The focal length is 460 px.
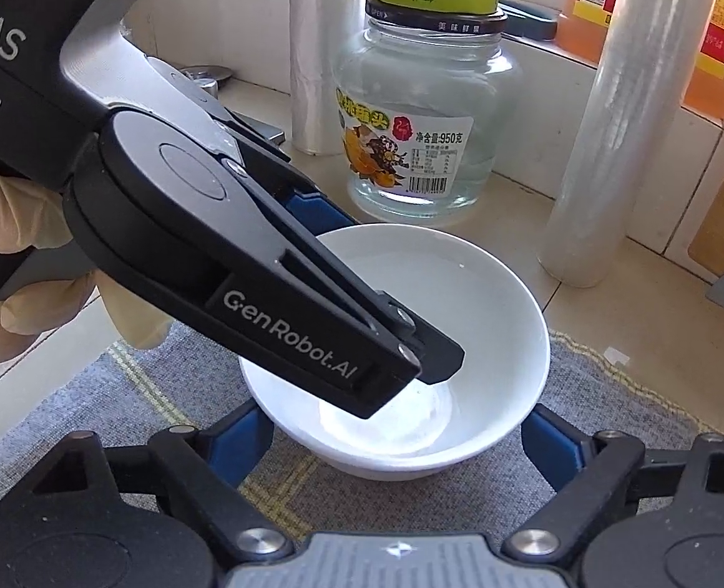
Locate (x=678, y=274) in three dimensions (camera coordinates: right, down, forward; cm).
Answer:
(22.2, -1.4, 27.3)

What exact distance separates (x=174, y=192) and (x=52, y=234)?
5.2 centimetres

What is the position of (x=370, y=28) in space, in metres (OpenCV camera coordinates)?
(0.002, -0.152, 0.237)

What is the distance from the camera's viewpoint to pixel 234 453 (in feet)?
0.370

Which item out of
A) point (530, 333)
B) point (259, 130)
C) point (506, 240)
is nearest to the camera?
point (530, 333)

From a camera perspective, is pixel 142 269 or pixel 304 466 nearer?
pixel 142 269

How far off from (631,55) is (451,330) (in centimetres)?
15.5

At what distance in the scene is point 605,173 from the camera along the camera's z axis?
0.211 metres

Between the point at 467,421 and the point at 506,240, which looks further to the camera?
the point at 506,240

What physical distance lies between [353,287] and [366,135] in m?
0.169

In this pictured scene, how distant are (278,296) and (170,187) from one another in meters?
0.027

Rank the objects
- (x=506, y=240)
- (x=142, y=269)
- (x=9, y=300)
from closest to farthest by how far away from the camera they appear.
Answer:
1. (x=142, y=269)
2. (x=9, y=300)
3. (x=506, y=240)

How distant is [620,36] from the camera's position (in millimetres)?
168

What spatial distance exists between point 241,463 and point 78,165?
83 millimetres

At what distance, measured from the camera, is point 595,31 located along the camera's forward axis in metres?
0.242

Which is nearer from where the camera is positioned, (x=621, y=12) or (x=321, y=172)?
(x=621, y=12)

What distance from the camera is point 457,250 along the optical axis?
182 millimetres

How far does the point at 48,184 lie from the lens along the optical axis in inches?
3.00

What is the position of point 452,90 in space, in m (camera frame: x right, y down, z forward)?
(0.046, -0.108, 0.226)

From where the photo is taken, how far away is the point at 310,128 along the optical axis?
339 mm

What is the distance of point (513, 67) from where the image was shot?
0.807 ft

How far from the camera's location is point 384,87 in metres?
0.235
